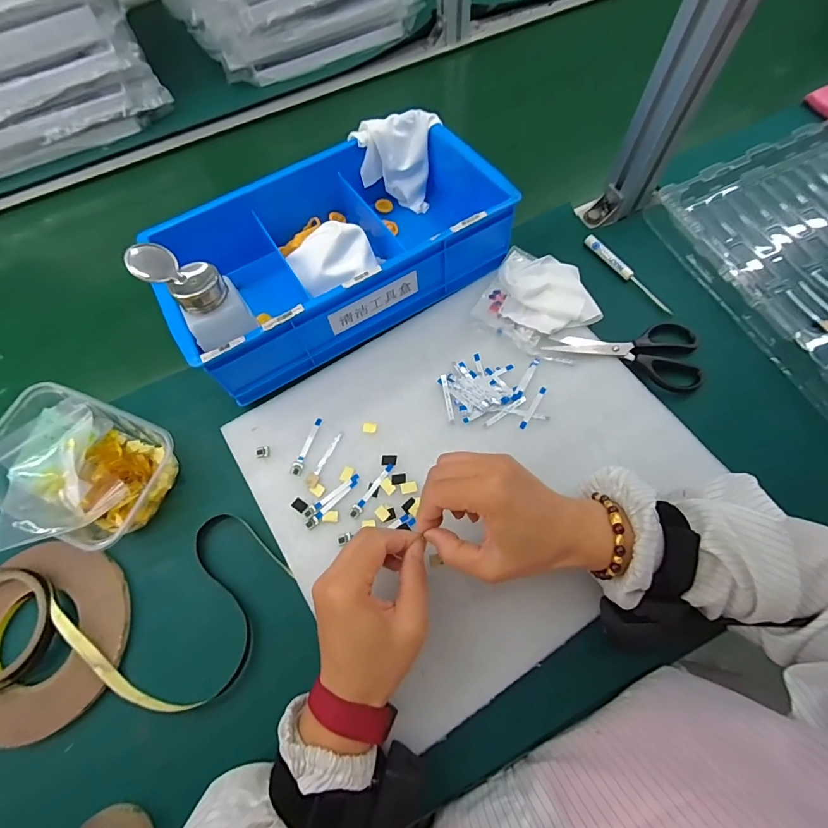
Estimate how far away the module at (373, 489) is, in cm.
38.3
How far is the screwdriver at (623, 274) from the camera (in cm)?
46.5
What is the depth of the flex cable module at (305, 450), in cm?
40.3
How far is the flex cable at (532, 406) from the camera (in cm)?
40.6
